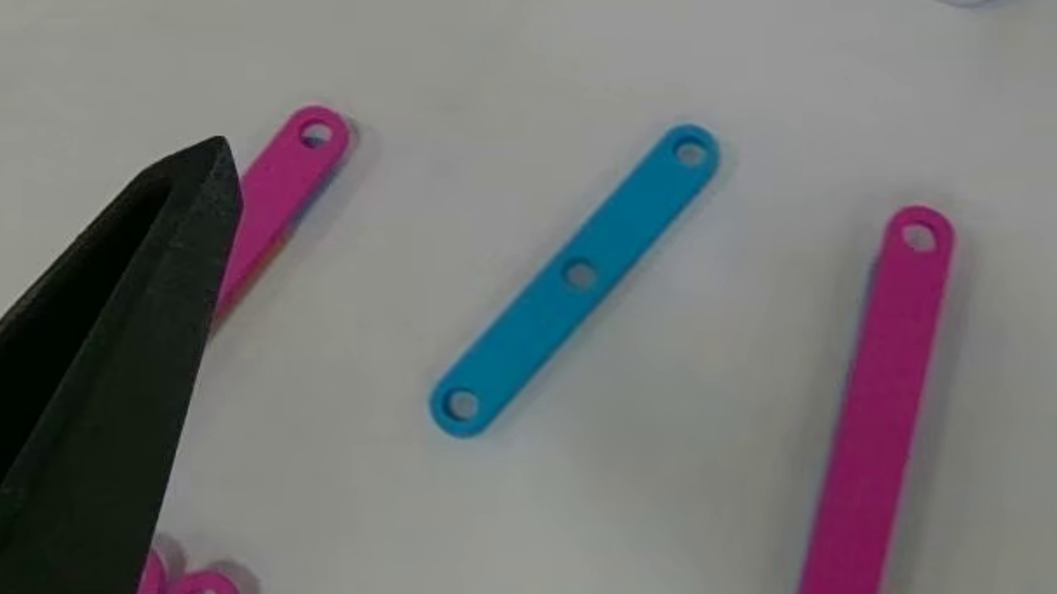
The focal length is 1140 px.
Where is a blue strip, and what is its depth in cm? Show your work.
Location: (599, 255)
Edge pixels: (442, 428), (709, 132)
Size in pixels = √((709 - 442)² + (428 - 132)²) = 399 px
True size ≈ 11.8 cm
Depth = focal length · true size / size in pixels = 1140 · 11.8 / 399 = 33.7 cm
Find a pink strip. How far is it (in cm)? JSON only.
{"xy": [854, 521], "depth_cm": 29.8}
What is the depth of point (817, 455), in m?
0.318
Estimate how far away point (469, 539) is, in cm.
31.0
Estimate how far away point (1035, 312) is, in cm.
33.3
